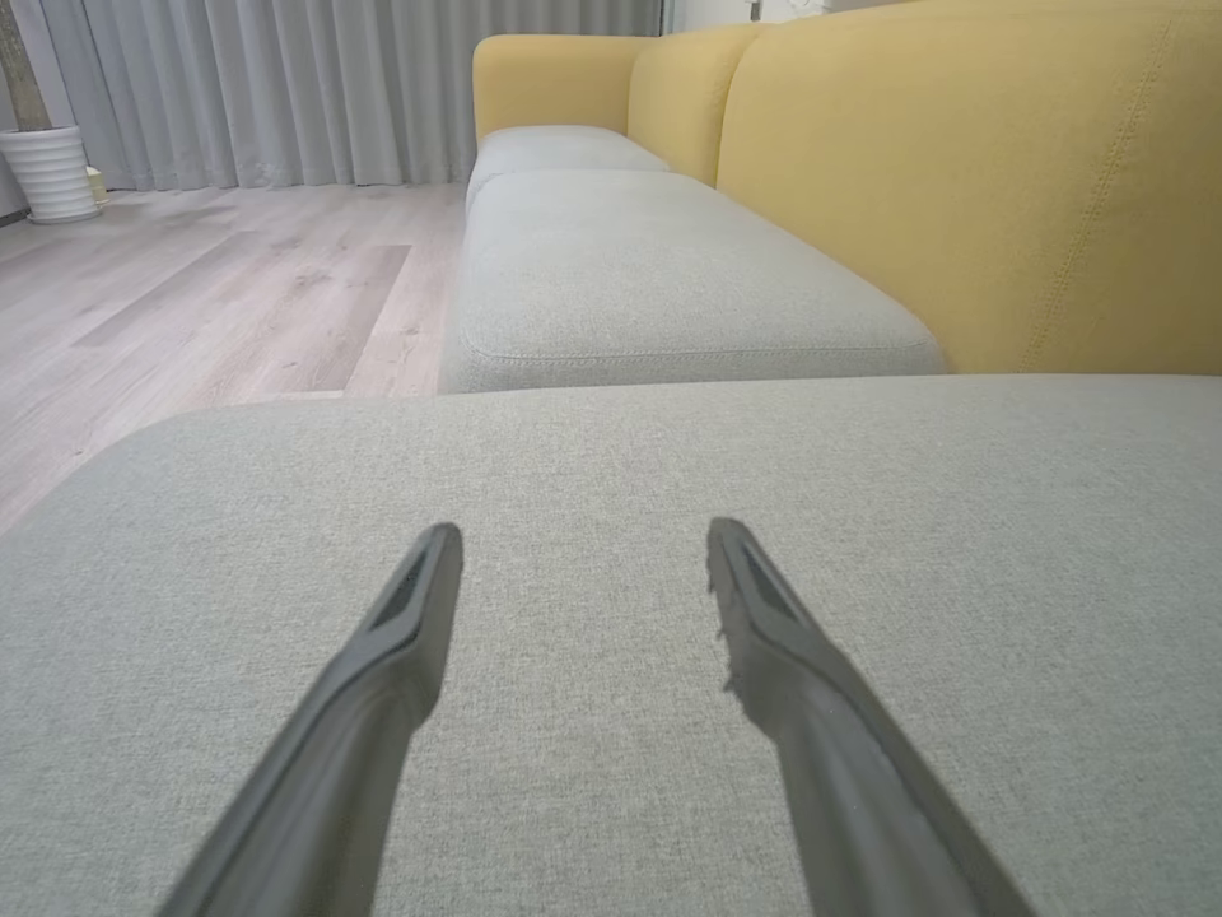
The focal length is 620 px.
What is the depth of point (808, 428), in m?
0.41
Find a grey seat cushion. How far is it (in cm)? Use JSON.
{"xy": [1053, 543], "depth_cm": 30.4}
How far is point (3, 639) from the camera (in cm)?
26.9
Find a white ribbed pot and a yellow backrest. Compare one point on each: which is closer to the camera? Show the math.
White ribbed pot: pixel (40, 150), depth ≈ 250.6 cm
Yellow backrest: pixel (1058, 161), depth ≈ 57.7 cm
Depths: 57.7 < 250.6
Closer to the camera: yellow backrest
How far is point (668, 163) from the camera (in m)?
1.89
